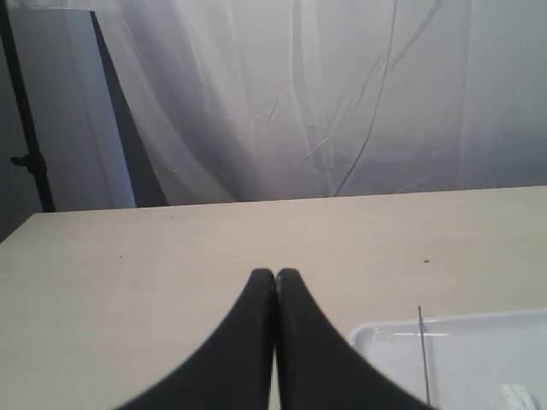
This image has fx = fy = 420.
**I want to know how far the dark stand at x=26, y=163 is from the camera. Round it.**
0.82 m

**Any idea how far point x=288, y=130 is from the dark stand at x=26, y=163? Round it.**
0.51 m

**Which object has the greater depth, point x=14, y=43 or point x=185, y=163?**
point x=185, y=163

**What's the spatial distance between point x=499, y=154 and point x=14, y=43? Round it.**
0.94 m

